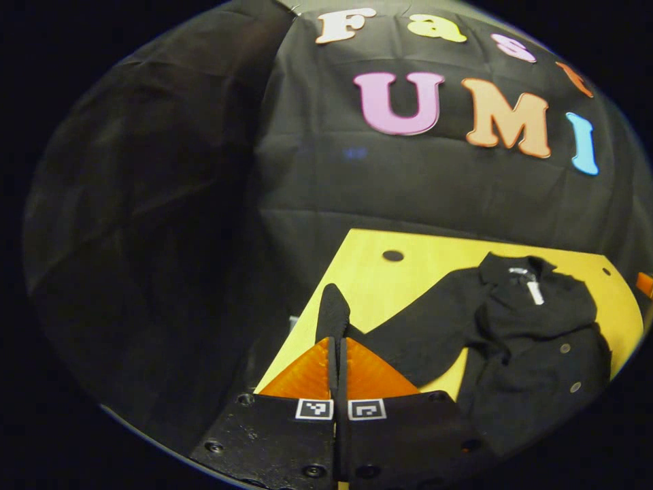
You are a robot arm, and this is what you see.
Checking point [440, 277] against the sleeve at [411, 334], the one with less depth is the sleeve at [411, 334].
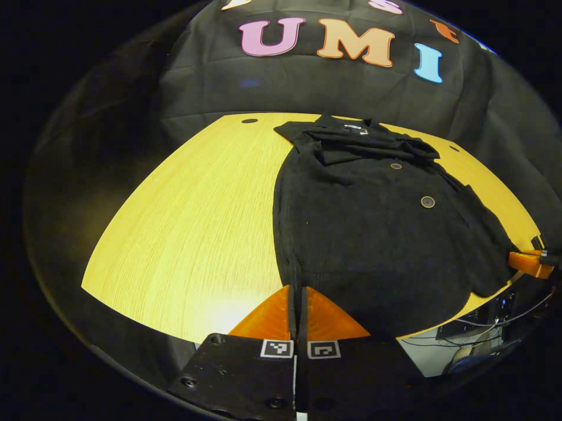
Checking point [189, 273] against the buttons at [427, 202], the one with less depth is point [189, 273].
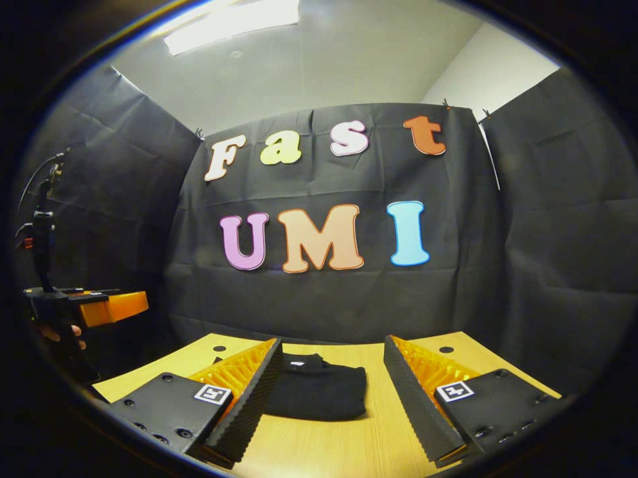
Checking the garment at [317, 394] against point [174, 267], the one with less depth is the garment at [317, 394].
